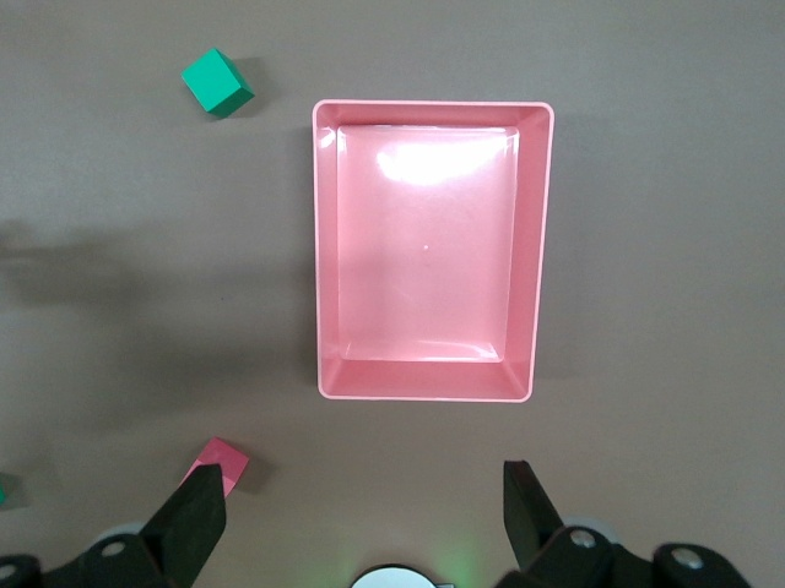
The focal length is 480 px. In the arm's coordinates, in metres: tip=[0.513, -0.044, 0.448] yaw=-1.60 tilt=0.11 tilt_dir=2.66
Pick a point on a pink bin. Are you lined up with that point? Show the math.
Pink bin: pixel (536, 245)
Spot straight below the gripper: (399, 268)
Offset right in the image ≈ 0.148 m
Offset up in the image ≈ 0.039 m
Image right, in the arm's axes = (cos(yaw), sin(yaw)) = (cos(-1.60), sin(-1.60)) = (-0.029, -1.000)
Image up, in the arm's axes = (-sin(yaw), cos(yaw)) = (1.000, -0.029)
Move = offset right × image right + offset up × image up = 0.148 × (-0.029, -1.000) + 0.039 × (1.000, -0.029) = (0.035, -0.149) m
Target = tip + move = (0.513, -0.044) + (0.035, -0.149) = (0.548, -0.193) m
Distance to move = √(0.035² + (-0.149)²) = 0.153 m
Lined up (within 0.02 m)? 0.153 ≥ 0.02, so no
